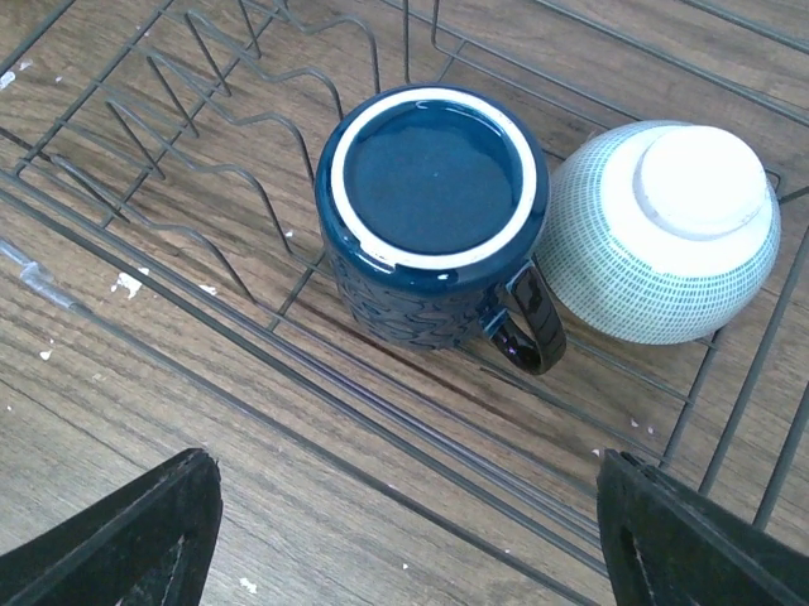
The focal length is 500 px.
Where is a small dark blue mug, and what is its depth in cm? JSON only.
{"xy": [431, 188], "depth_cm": 16.9}
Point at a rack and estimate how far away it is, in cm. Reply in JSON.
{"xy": [158, 129], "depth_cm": 29.3}
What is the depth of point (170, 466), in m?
0.08
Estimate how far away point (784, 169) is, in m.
0.28
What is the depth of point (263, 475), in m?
0.24
